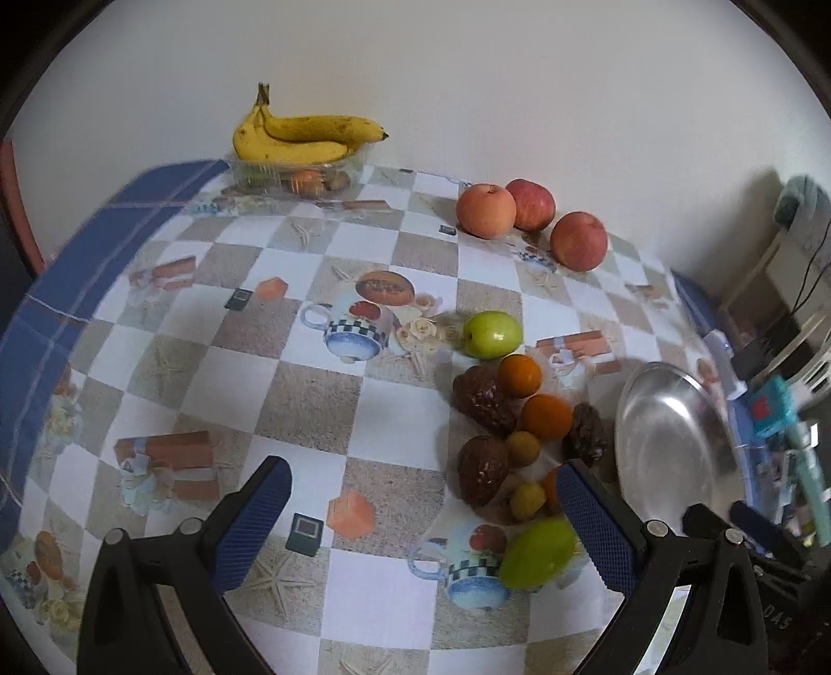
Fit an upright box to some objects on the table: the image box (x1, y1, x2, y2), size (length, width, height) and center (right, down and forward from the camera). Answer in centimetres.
- dark brown wrinkled fruit: [458, 436, 510, 508]; [4.2, 3.1, 2.8]; [4.1, 8.6, 18.7] cm
- orange fruit: [520, 394, 572, 441]; [3.8, 2.8, 3.0]; [9.2, 6.1, 21.6] cm
- green apple: [463, 311, 523, 360]; [4.6, 3.0, 3.4]; [6.0, 0.3, 25.0] cm

